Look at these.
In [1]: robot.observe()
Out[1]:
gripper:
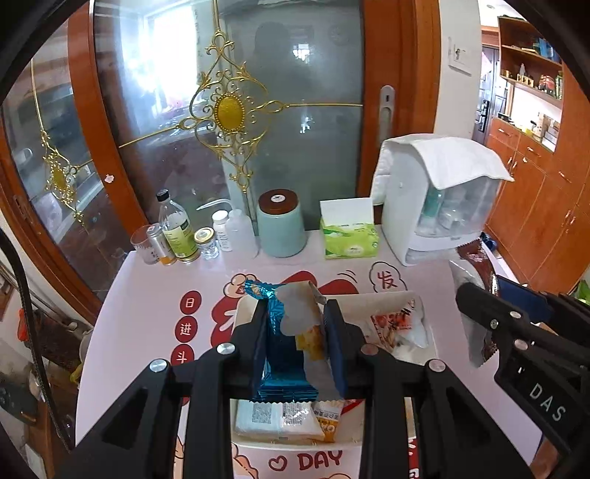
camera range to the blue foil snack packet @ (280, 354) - 100 mm
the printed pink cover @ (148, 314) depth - 442 mm
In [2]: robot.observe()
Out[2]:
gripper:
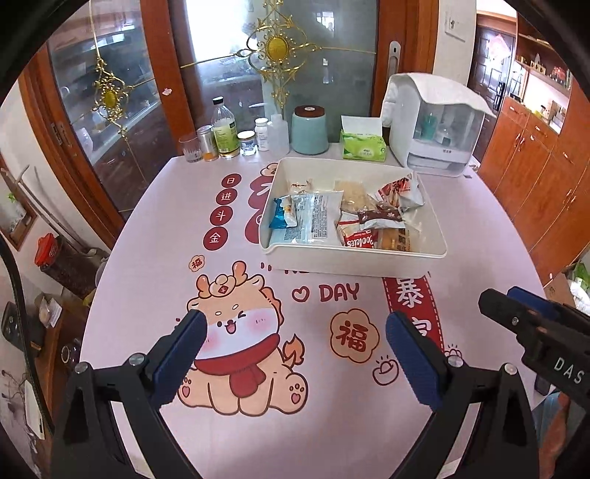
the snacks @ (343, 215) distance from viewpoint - 412 mm
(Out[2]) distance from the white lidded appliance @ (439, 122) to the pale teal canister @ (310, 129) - 371 mm
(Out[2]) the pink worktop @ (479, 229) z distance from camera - 451 mm
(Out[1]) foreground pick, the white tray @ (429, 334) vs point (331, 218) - The white tray @ (429, 334)
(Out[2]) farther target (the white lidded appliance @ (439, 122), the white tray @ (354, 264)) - The white lidded appliance
